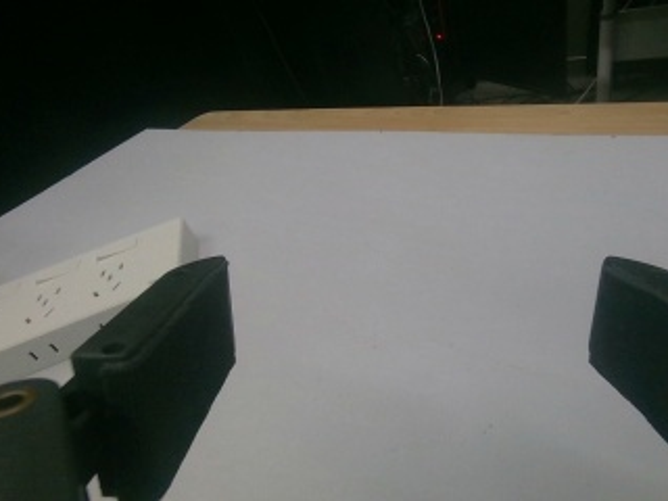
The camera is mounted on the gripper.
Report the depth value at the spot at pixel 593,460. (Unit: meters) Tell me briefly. The depth of the spot at pixel 593,460 is 0.158 m.
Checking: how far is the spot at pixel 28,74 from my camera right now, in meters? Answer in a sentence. The distance between the lens and the spot at pixel 28,74 is 0.786 m.
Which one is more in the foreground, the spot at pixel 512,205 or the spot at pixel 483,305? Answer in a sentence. Checking the spot at pixel 512,205 against the spot at pixel 483,305, the one with less depth is the spot at pixel 483,305.
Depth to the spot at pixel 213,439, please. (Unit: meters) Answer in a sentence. Seen from the camera, the spot at pixel 213,439 lies at a depth of 0.214 m.
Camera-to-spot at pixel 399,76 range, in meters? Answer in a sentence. In camera coordinates, the spot at pixel 399,76 has a depth of 1.647 m.
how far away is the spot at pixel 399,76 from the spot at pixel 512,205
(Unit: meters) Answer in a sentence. The real-world distance between the spot at pixel 512,205 and the spot at pixel 399,76 is approximately 1.491 m.
